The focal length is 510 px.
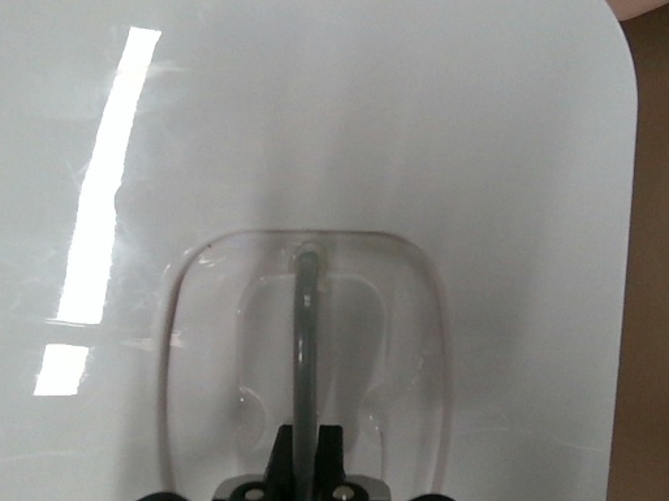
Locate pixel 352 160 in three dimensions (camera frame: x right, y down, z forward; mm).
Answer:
(6, -32, 180)

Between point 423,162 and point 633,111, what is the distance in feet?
0.266

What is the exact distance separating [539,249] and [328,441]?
4.28 inches

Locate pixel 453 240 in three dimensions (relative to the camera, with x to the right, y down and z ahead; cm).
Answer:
(4.5, -0.4, 18.8)

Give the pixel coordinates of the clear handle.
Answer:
(303, 337)

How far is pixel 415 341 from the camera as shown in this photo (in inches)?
7.49

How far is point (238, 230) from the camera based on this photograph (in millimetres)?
177

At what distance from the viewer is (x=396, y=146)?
7.13 inches

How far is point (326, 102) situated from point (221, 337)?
9.0cm

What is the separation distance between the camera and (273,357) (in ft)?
0.584

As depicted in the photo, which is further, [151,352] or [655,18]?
[655,18]

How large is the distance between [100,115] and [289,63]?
0.063m

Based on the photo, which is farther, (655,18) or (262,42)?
(655,18)

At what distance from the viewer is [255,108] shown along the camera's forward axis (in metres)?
0.173

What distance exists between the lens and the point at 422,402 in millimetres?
192

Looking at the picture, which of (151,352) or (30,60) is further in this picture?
(151,352)

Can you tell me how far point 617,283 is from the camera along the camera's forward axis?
0.194 meters

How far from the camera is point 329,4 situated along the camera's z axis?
0.171 metres
